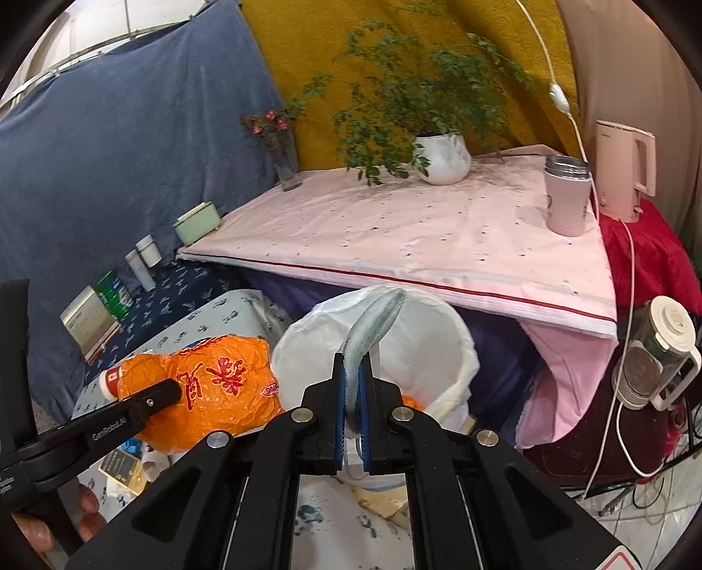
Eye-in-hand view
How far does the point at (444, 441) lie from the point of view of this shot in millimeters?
64 millimetres
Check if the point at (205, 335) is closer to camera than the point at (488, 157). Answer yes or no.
yes
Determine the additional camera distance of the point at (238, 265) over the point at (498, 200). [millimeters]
162 millimetres
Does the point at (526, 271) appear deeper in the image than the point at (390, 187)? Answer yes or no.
no
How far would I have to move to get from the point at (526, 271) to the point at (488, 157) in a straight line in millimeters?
640 millimetres
